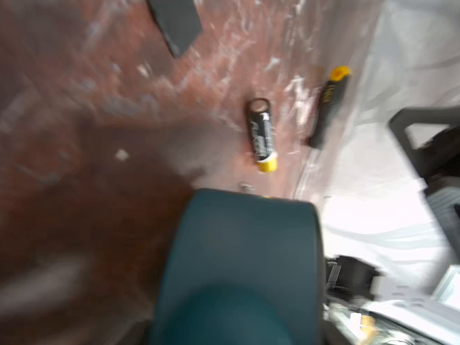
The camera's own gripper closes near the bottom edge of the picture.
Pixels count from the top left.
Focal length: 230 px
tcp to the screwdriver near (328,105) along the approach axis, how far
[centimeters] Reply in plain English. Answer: The remaining forward travel before the fingers are even with the screwdriver near (328,105) is 21.9 cm.
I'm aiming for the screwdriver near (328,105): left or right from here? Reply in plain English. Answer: Relative to the gripper, the screwdriver near (328,105) is on the right.
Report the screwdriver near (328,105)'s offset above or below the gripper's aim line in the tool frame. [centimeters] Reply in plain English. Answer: In the end effector's frame, the vertical correction needed to align with the screwdriver near (328,105) is 6.2 cm up.
